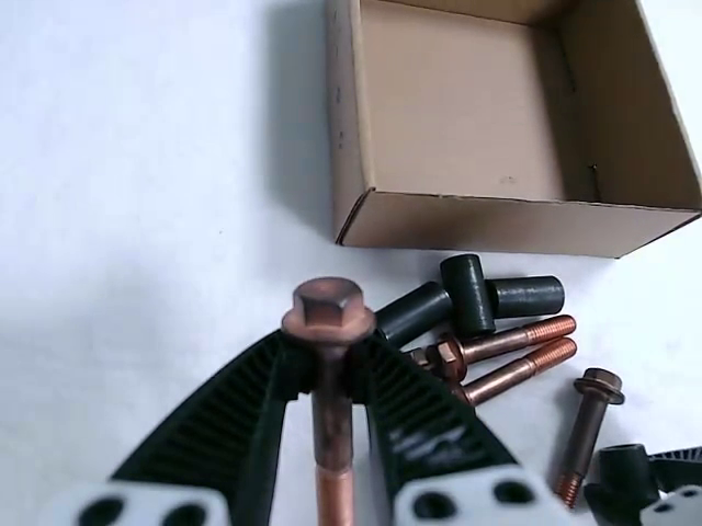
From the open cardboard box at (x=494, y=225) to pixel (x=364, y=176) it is 7 centimetres.
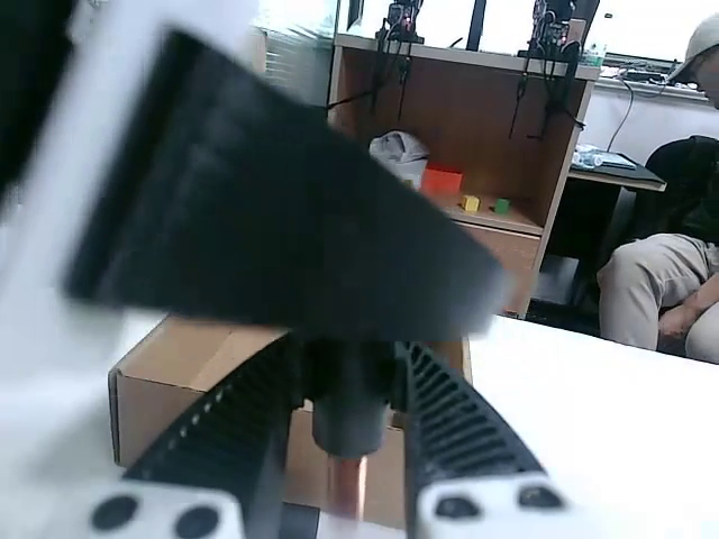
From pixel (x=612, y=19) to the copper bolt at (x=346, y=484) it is 192 centimetres.
